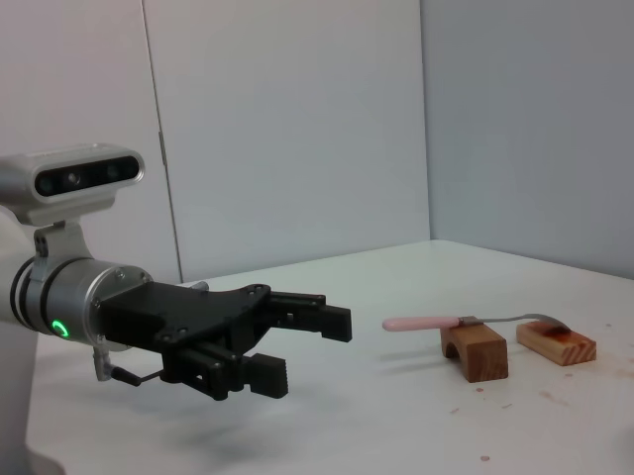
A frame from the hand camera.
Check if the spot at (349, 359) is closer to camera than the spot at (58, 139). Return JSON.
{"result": true}
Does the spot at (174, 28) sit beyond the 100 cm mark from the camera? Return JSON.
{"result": false}
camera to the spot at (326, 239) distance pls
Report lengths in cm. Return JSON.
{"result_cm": 93.7}
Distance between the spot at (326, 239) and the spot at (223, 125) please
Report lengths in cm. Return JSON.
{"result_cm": 23.5}
